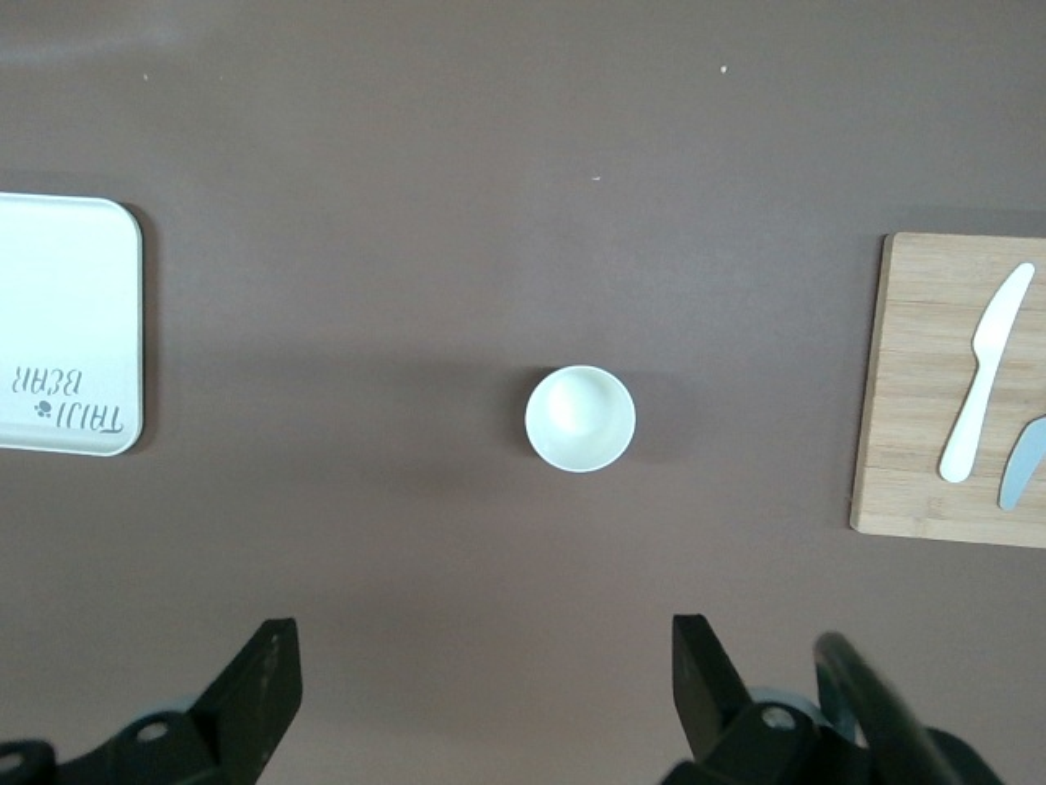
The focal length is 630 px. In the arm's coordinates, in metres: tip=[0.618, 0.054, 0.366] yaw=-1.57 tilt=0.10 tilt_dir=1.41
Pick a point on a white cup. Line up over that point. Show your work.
White cup: pixel (579, 409)
Going straight down, the gripper lands at: (549, 428)
Offset right in the image ≈ 0.023 m
Offset up in the image ≈ 0.011 m
Image right, in the arm's axes = (cos(yaw), sin(yaw)) = (cos(-1.57), sin(-1.57)) = (0.001, -1.000)
Image up, in the arm's axes = (-sin(yaw), cos(yaw)) = (1.000, 0.001)
Move = offset right × image right + offset up × image up = 0.023 × (0.001, -1.000) + 0.011 × (1.000, 0.001) = (0.011, -0.023) m
Target = tip + move = (0.618, 0.054) + (0.011, -0.023) = (0.629, 0.031) m
Distance to move = √(0.011² + (-0.023)²) = 0.025 m
Lined up before moving (within 0.02 m)? 0.025 ≥ 0.02, so no
